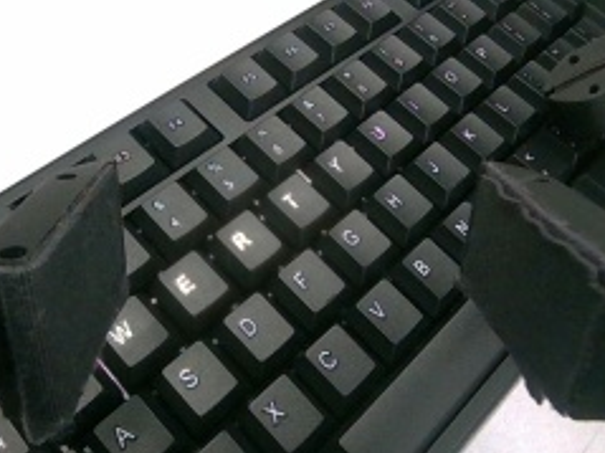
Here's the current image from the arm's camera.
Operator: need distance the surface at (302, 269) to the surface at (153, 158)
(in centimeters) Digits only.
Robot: 5.3
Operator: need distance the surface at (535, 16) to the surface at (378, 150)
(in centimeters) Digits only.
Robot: 9.4
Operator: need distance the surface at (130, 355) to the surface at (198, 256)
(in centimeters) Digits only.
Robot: 3.0
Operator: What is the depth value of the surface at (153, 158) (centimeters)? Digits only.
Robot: 15.3
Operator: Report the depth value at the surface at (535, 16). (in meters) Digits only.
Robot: 0.212
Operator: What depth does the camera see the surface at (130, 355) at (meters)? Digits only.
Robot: 0.123
